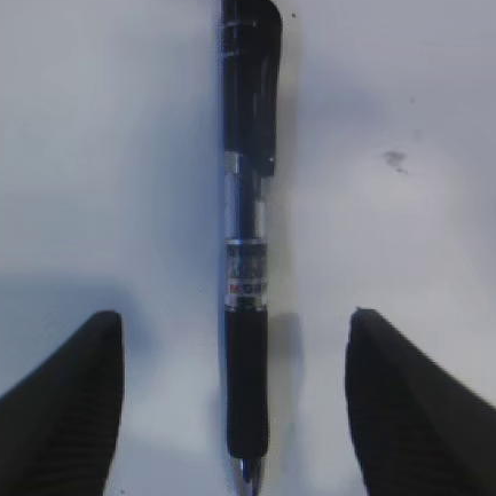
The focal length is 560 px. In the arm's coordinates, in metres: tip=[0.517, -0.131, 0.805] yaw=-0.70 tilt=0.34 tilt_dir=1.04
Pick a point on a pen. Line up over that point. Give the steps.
Pen: at (248, 257)
Spot straight below the gripper: (239, 326)
Gap right in the picture ≈ 0.002 m
Gap up in the picture ≈ 0.018 m
Picture right, in the arm's axes = (cos(yaw), sin(yaw)) = (cos(-0.70), sin(-0.70)) = (0.765, -0.644)
Picture up, in the arm's axes = (-sin(yaw), cos(yaw)) = (0.644, 0.765)
Move = gap right · picture right + gap up · picture up = 0.002 · (0.765, -0.644) + 0.018 · (0.644, 0.765) = (0.013, 0.012) m
Target = tip + move = (0.517, -0.131) + (0.013, 0.012) = (0.530, -0.119) m
Distance to move = √(0.013² + 0.012²) = 0.018 m
Lined up already (within 0.02 m)? 0.018 < 0.02, so yes
